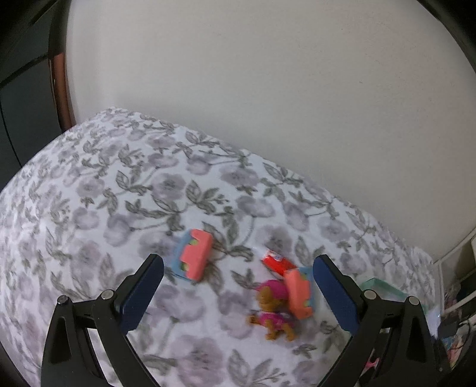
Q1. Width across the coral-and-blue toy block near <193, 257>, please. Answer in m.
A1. 0.045

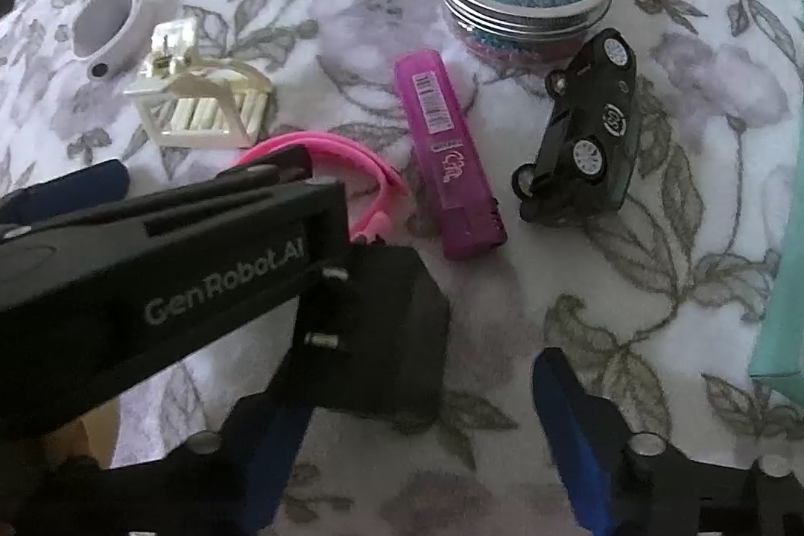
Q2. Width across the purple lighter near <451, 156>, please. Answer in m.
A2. 0.021

